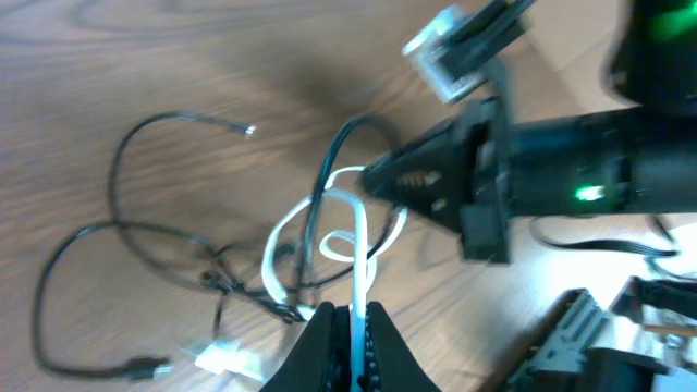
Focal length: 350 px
Range to the spot at pixel (431,272) (inches)? Return JSON.

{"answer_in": 18.3}

I'd like the distance from the camera to the spot at pixel (304,43). (Unit: inches) Return JSON.

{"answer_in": 20.6}

Let me know whether the spot at pixel (443,197) is farther from the camera than 5 inches. Return JSON.

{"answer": true}

Estimate how far from the lens the spot at pixel (44,59) is. (Unit: inches) Return JSON.

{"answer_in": 14.8}

Q: distance between the spot at pixel (44,59) and the spot at pixel (298,127) (inches)? Return JSON.

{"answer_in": 11.1}

What's the camera's distance to the spot at pixel (366,150) (inches)? Return JSON.

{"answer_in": 19.5}

Quick one: depth of the spot at pixel (298,127) (inches)? Return JSON.

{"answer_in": 18.4}

